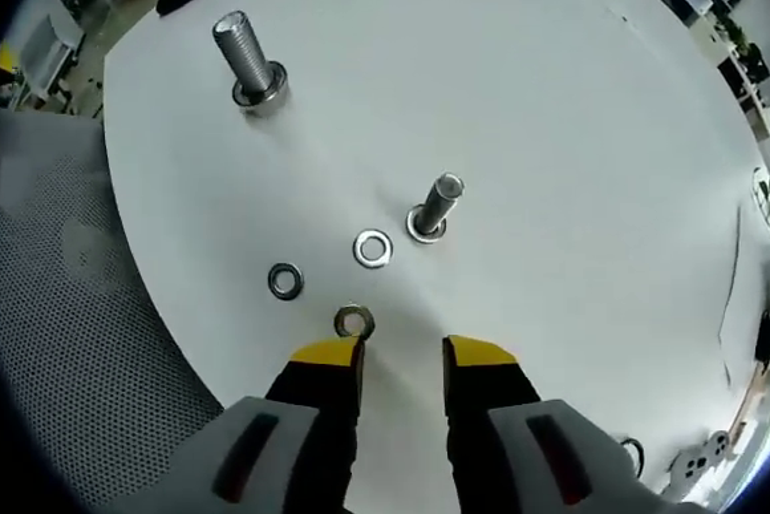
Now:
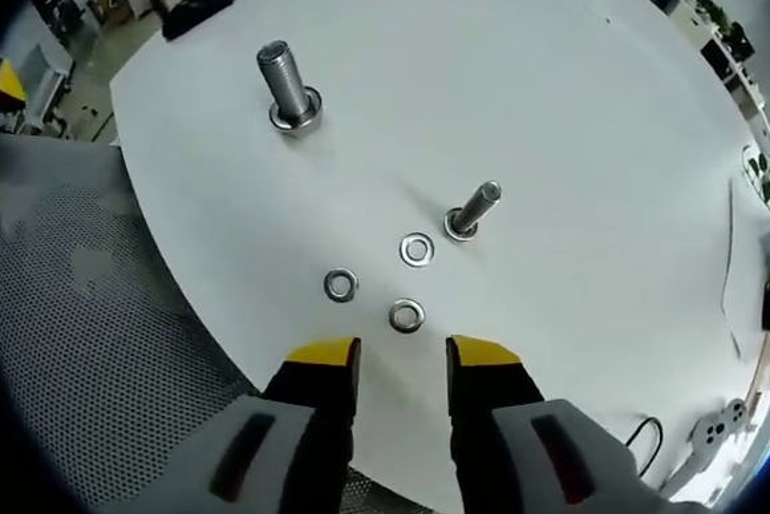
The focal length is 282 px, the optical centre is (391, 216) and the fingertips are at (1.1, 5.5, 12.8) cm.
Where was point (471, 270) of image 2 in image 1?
[433, 273]
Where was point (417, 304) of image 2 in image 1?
[366, 310]
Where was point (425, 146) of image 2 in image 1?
[397, 133]
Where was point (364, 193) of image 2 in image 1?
[322, 180]
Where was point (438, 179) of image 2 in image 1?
[408, 172]
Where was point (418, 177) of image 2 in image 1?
[384, 166]
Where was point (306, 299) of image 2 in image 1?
[250, 293]
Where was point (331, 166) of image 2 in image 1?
[294, 151]
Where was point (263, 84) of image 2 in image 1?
[222, 57]
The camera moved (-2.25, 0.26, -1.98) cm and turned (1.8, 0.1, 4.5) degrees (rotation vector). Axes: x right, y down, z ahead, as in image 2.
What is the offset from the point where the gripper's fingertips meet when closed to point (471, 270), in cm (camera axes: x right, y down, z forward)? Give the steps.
Same point in image 1: (433, 273)
Lens distortion: small
With the camera's turn undone = (433, 273) rotated by (-1.8, -0.1, -4.5) degrees = (437, 279)
Shift in x = 437 - 471 = -34 px
Pixels from centre = 437 - 391 = 46 px
Depth = (focal length * move right - pixels from centre * move ahead) / shift = (282 * (-2.25) - 46 * (-1.98)) / (-34) = (-634.5 - (-91.08)) / (-34) = -543.42 / (-34) = 16.0 cm
Right of the camera ~ 4.7 cm
Down from the camera ~ 3.2 cm
From the fingertips = (right, down, depth) - fingertips = (4.7, 3.2, 16.0) - (1.1, 5.5, 12.8) = (3.6, -2.3, 3.2) cm
Between the fingers? no
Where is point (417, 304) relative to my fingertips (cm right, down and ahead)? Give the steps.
Same point in image 1: (366, 310)
Lens distortion: small
With the camera's turn undone = (366, 310) rotated by (-1.8, -0.1, -4.5) degrees = (373, 322)
Shift in x = 373 - 417 = -44 px
Pixels from centre = 373 - 391 = -18 px
Depth = (focal length * move right - pixels from centre * move ahead) / shift = (282 * (-2.25) - (-18) * (-1.98)) / (-44) = (-634.5 - 35.64) / (-44) = -670.14 / (-44) = 15.2 cm
Right of the camera ~ 1.4 cm
Down from the camera ~ 4.9 cm
From the fingertips = (right, down, depth) - fingertips = (1.4, 4.9, 15.2) - (1.1, 5.5, 12.8) = (0.3, -0.6, 2.4) cm
Between the fingers? no
